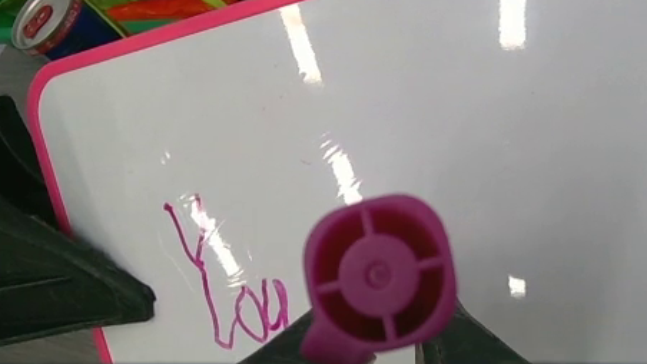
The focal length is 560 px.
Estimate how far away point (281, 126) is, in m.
0.201
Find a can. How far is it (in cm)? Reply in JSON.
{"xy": [56, 25], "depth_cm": 34.0}
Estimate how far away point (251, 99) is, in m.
0.202
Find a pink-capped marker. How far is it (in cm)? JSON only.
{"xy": [378, 260], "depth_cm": 5.5}
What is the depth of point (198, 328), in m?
0.239
